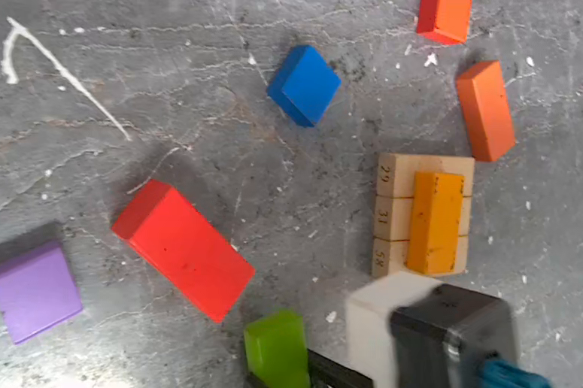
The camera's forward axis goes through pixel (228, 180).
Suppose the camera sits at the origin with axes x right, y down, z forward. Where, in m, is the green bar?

[0.022, 0.084, 0.258]

